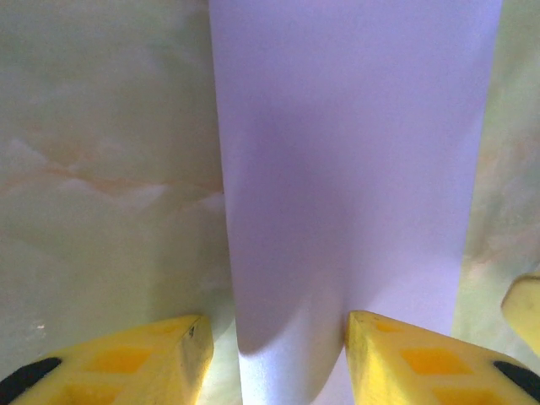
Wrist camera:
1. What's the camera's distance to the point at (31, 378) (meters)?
0.059m
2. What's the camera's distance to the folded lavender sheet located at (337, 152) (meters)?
0.090m
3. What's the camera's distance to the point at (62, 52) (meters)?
0.063m
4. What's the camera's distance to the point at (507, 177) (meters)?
0.121m
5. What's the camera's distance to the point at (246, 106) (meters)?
0.078m
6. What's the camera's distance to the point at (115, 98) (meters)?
0.068m
